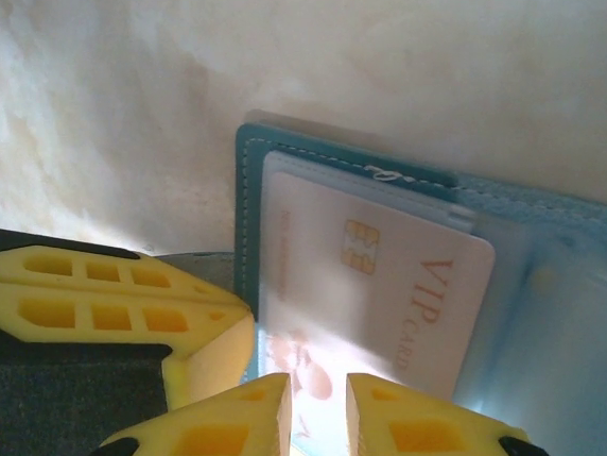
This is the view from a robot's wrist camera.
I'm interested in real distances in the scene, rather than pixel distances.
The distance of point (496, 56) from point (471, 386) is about 6.4 cm.
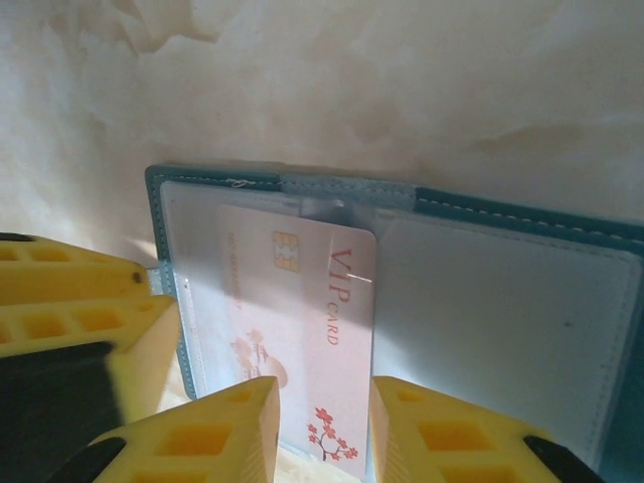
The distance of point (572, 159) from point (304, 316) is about 8.0 cm.
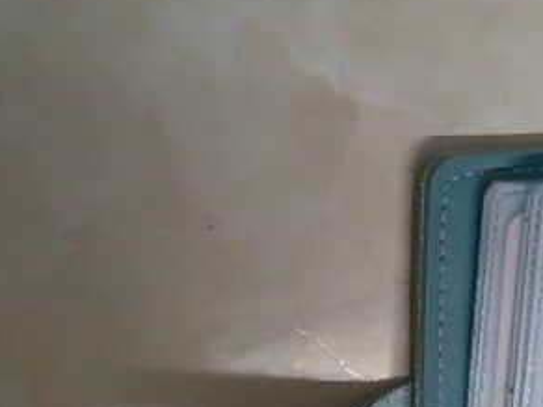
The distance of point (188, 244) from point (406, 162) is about 3.9 cm.
